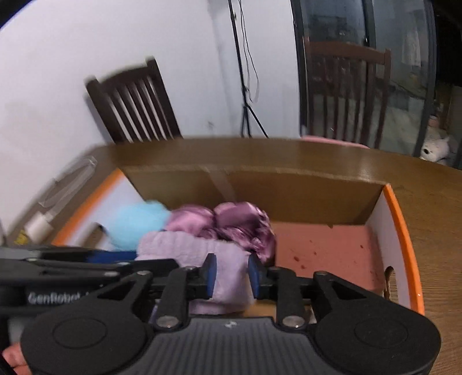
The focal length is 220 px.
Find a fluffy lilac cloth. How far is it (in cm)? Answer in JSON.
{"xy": [233, 296], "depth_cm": 13.0}
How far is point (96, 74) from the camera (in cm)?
54.4
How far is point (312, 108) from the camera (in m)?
0.855
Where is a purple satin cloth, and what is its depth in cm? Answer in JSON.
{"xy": [241, 223], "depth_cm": 20.0}
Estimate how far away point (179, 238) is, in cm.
16.4
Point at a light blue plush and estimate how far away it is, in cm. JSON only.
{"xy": [135, 220], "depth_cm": 23.3}
